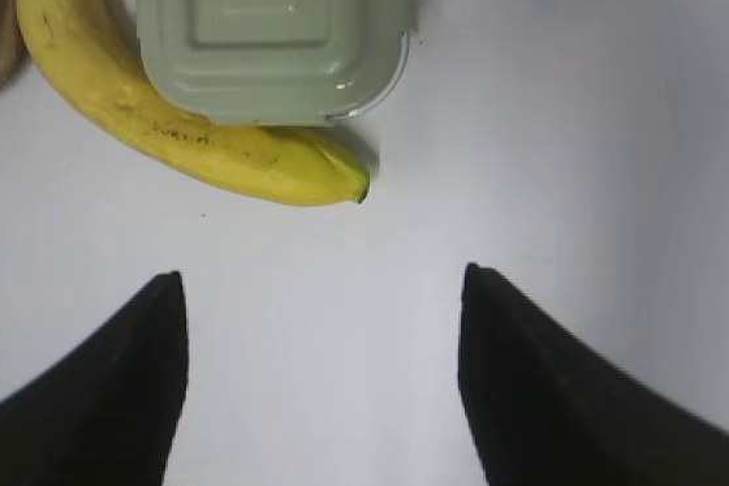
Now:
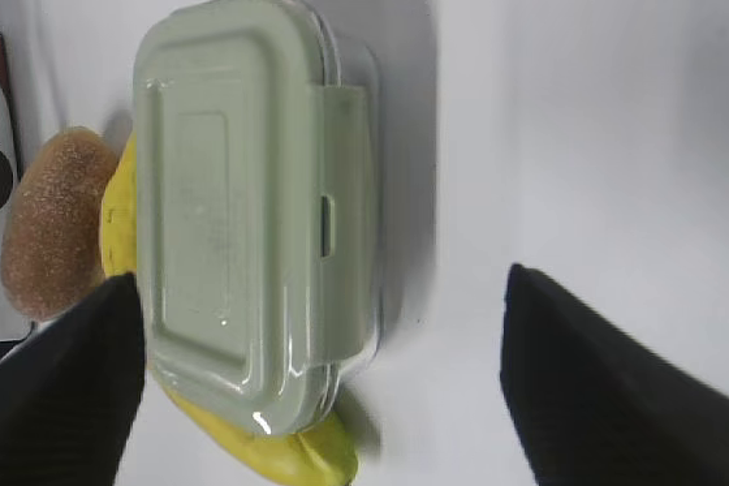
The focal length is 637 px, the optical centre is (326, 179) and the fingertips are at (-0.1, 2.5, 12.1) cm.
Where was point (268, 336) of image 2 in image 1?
[356, 11]
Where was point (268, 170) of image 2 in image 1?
out of view
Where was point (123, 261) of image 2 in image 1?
[64, 23]
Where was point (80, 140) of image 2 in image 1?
out of view
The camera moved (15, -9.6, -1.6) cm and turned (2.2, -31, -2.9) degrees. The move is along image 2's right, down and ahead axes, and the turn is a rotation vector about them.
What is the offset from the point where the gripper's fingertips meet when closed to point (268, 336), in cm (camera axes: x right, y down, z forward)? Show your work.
Match in image 1: (356, 11)
Lens distortion: small
Without the rotation = (356, 11) rotated by (-2.2, 31, 2.9) degrees = (759, 18)
Parallax in x = 759 − 268 = 491 px
Pixels from centre = 759 − 326 = 433 px
Depth = (focal length × move right − pixels from centre × move ahead) ÷ parallax = (637 × 15 − 433 × (-1.6)) ÷ 491 = (9555 − (-692.8)) ÷ 491 = 10247.8 ÷ 491 = 20.9 cm
Right of the camera = (x − centre x) × depth ÷ focal length = (268 − 326) × 20.9 ÷ 637 = -1.9 cm
Down from the camera = (y − centre y) × depth ÷ focal length = (336 − 179) × 20.9 ÷ 637 = 5.2 cm
From the fingertips = (right, down, depth) − fingertips = (-1.9, 5.2, 20.9) − (-0.1, 2.5, 12.1) = (-1.8, 2.7, 8.8) cm
If I closed now, would that point be between the fingertips? no
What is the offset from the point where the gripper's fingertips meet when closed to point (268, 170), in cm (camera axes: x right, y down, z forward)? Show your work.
Match in image 1: out of view, so can't triangulate
Depth by eye ≈ 19.7 cm
Right of the camera = (x − centre x) × depth ÷ focal length = (268 − 326) × 19.7 ÷ 637 = -1.8 cm
Down from the camera = (y − centre y) × depth ÷ focal length = (170 − 179) × 19.7 ÷ 637 = -0.3 cm
From the fingertips = (right, down, depth) − fingertips = (-1.8, -0.3, 19.7) − (-0.1, 2.5, 12.1) = (-1.7, -2.8, 7.6) cm
If I closed now, would that point be between the fingertips? no
